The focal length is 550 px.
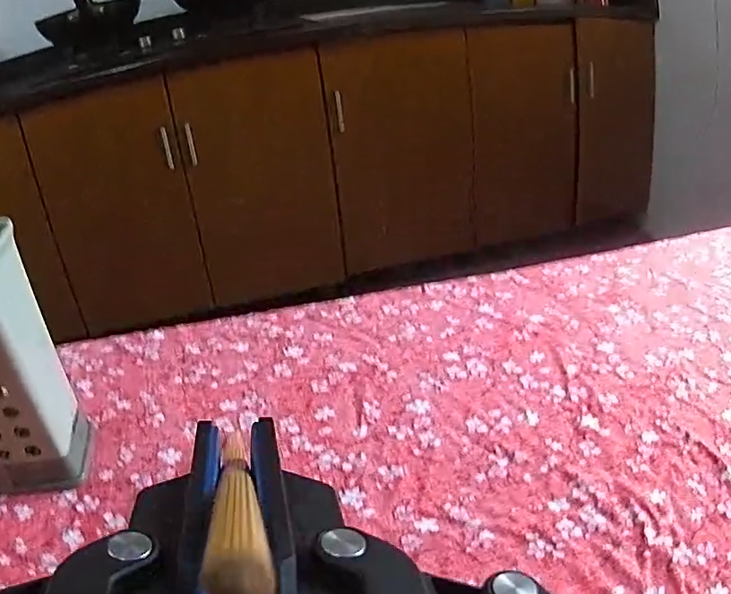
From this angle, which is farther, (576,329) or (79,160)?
(79,160)

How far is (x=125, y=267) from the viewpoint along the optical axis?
1.384 m

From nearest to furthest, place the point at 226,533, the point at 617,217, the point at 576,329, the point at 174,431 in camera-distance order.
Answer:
the point at 226,533, the point at 174,431, the point at 576,329, the point at 617,217

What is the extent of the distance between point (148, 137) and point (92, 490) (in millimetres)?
1161

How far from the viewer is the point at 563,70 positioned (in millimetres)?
1492

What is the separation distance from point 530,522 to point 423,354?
14.7cm

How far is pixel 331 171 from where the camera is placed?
143.9cm

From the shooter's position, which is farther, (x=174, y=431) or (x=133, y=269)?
(x=133, y=269)

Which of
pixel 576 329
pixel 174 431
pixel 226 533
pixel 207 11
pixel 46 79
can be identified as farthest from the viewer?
pixel 207 11

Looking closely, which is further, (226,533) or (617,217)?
(617,217)

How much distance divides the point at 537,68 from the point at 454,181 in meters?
0.425

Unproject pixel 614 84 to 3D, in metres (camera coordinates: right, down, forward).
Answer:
(0.832, -0.658, 1.564)

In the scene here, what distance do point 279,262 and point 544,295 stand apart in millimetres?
1165

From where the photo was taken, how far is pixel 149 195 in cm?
131.1

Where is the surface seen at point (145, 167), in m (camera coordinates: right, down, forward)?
(-0.538, -0.329, 1.276)

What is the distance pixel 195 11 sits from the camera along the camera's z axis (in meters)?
1.354

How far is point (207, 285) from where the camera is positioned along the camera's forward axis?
1.485 meters

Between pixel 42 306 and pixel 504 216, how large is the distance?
1.397 metres

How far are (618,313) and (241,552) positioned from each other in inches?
15.43

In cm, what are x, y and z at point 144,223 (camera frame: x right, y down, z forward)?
(-56.6, -19.4, 134.5)

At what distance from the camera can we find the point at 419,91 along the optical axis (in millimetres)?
1405

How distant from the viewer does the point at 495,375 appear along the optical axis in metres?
0.344

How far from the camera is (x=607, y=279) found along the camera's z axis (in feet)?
1.443
